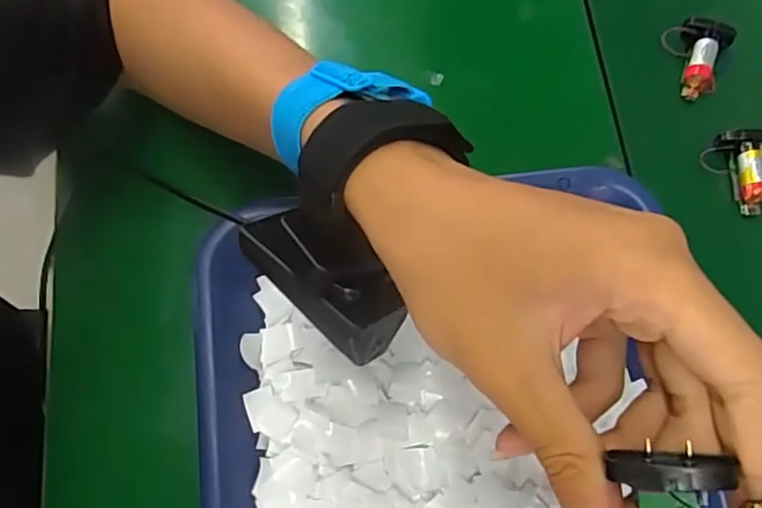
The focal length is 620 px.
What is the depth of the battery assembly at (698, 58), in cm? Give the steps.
Edges: (692, 16), (692, 102)
Physical size ≈ 5.6 cm
Size in the image = 102 - 16 = 86 px
Depth = focal length * physical size / size in the image = 620 * 5.6 / 86 = 40.4 cm
